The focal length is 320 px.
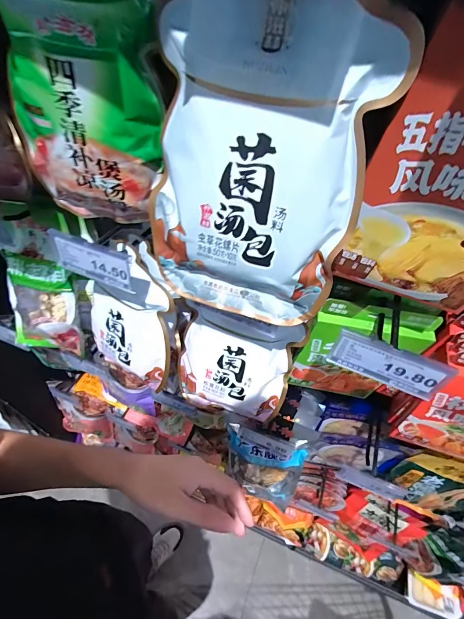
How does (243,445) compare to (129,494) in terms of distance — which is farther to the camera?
(243,445)

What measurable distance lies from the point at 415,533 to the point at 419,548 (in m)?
0.141

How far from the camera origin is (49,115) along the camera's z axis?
0.939ft

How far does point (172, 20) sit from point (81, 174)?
156mm

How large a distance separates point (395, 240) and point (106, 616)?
50.8 centimetres

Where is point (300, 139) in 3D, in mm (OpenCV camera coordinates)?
(44, -106, 214)

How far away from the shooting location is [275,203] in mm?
236

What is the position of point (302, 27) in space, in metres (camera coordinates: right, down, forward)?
(0.041, -0.163, 0.201)

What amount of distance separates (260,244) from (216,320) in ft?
0.578

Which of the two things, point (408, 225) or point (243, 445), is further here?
point (243, 445)

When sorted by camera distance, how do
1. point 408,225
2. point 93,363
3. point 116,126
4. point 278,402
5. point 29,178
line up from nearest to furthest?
1. point 408,225
2. point 116,126
3. point 29,178
4. point 278,402
5. point 93,363

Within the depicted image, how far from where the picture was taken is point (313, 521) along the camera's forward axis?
1009mm

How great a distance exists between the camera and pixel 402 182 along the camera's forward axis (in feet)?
0.765

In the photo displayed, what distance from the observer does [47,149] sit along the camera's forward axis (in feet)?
1.016

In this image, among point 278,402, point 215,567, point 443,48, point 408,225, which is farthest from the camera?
point 215,567

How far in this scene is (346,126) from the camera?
0.210 metres

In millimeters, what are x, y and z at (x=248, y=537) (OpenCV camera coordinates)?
(61, 882, 1153)

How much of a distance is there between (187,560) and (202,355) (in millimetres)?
1095

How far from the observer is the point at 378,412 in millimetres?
630

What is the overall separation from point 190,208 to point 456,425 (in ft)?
1.388

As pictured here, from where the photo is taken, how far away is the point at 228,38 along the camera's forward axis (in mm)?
207

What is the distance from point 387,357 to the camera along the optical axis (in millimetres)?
290

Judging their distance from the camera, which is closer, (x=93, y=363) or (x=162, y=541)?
(x=93, y=363)
